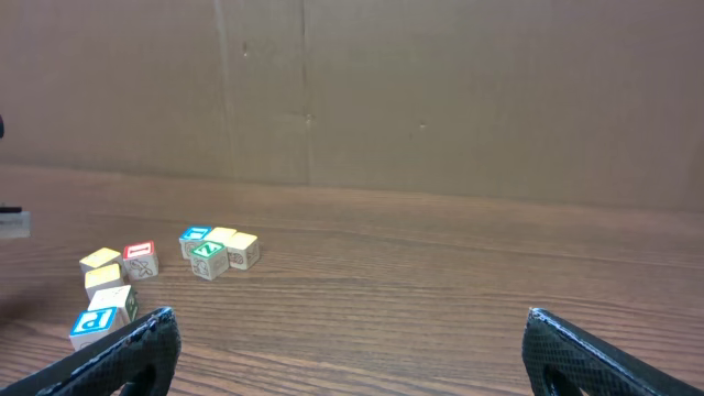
1. Which way would a fan aimed from the yellow block at [106, 274] at the small wooden block at [243, 243] push the air, left or right as seen by the camera?
(a) right
(b) left
a
2. Would shifting the small wooden block at [243, 243] to the right, in the camera's view, reduce its clearance from the yellow block at [106, 274]?
(a) no
(b) yes
a
3. Coming at the pale block at [140, 252] from the side opposite the gripper: is that from the right or left in the image?
(a) left
(b) right
a
